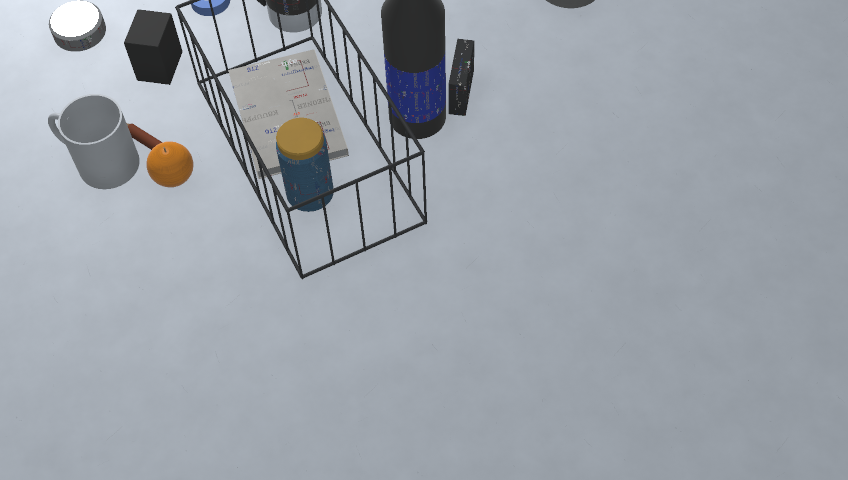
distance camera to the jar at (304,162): 1.63 meters
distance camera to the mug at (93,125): 1.78 meters
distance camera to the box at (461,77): 1.77 meters
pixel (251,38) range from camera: 1.85 meters
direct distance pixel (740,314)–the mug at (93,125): 0.98 meters
